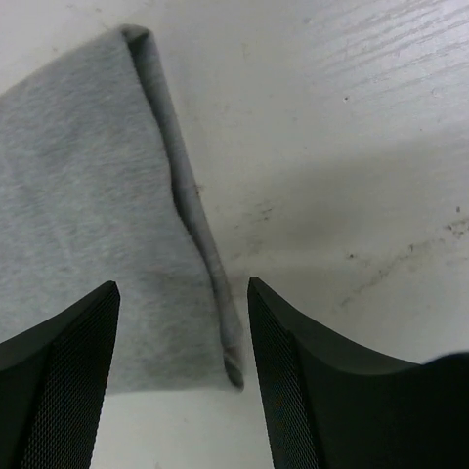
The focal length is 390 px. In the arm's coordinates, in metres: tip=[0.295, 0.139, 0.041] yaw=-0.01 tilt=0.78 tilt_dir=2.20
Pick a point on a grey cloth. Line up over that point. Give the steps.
Grey cloth: at (58, 192)
Where the gripper would land: (215, 266)
Offset right in the image ≈ -0.092 m
Offset up in the image ≈ 0.027 m
Image right, in the arm's axes = (cos(yaw), sin(yaw)) = (cos(-0.01), sin(-0.01)) = (1.000, -0.010)
Image up, in the arm's axes = (-sin(yaw), cos(yaw)) = (0.010, 1.000)
Move = offset right · image right + offset up · image up = -0.092 · (1.000, -0.010) + 0.027 · (0.010, 1.000) = (-0.092, 0.028) m
Goal = tip + move = (0.295, 0.139) + (-0.092, 0.028) = (0.203, 0.167) m
Distance to move = √((-0.092)² + 0.028²) = 0.096 m
Lined up to begin with (within 0.02 m)? 0.096 ≥ 0.02, so no
